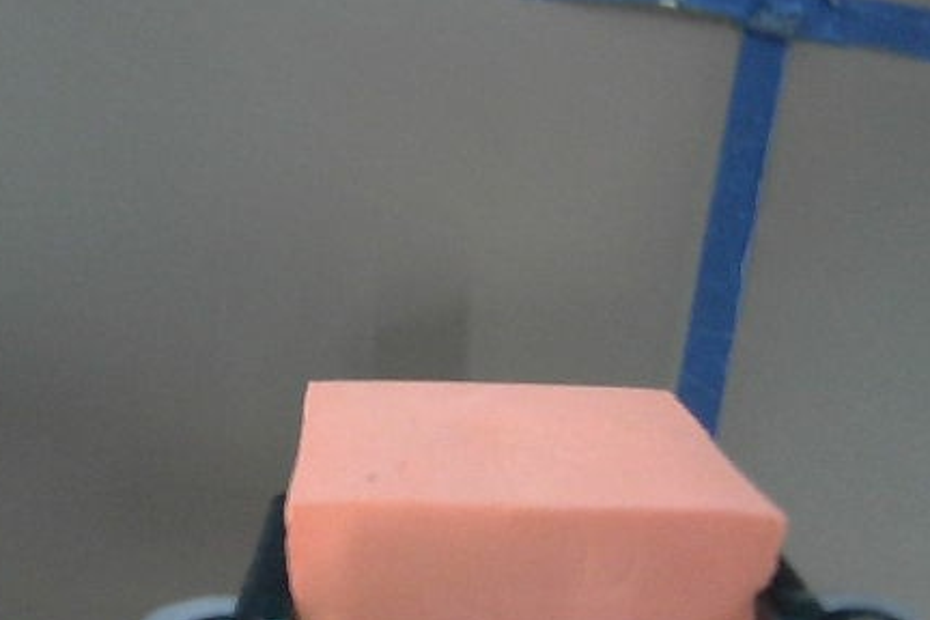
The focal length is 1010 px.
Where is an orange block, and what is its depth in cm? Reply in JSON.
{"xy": [532, 565], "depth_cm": 12.5}
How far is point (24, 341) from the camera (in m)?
0.218
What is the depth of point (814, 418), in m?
0.226
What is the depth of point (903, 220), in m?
0.221
